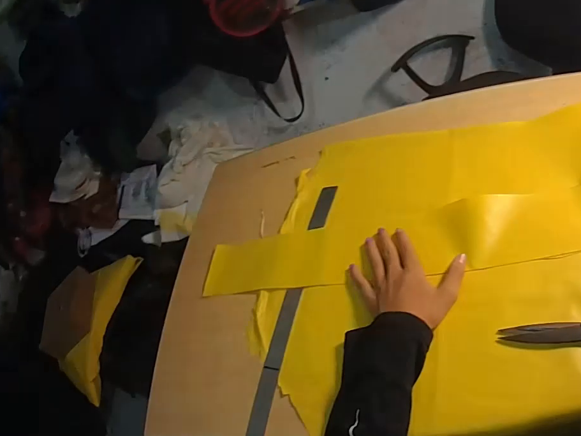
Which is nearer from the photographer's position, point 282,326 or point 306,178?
point 282,326

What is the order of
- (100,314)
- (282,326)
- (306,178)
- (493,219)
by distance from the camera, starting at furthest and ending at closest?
(100,314) → (306,178) → (282,326) → (493,219)

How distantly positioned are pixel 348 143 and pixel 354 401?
0.471 meters

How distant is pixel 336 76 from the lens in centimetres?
136.1

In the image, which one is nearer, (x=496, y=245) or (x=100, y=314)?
(x=496, y=245)

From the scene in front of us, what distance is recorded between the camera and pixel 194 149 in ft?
5.199

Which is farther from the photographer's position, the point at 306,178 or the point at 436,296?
the point at 306,178

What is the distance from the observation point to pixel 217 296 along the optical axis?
587 mm

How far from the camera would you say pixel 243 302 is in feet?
1.817

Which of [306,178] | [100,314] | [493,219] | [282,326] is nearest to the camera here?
[493,219]

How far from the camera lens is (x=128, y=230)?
1.633m

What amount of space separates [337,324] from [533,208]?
280mm

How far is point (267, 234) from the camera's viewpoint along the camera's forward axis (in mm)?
624

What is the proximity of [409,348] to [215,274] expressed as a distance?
36.4cm

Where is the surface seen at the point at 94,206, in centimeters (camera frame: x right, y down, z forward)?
(-95.0, -7.5, 170.8)

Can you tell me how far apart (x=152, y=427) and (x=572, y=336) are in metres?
0.557

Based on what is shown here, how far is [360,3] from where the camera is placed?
95.3 centimetres

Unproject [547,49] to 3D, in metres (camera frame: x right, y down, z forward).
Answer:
(0.716, -0.535, 0.908)

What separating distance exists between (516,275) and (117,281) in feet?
4.367

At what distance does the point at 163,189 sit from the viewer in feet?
4.825

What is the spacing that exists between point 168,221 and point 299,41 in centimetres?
83.1

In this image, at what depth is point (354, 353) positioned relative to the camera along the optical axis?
39.4 centimetres

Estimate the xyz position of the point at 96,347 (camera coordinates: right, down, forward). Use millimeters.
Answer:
(-724, 417, 1222)
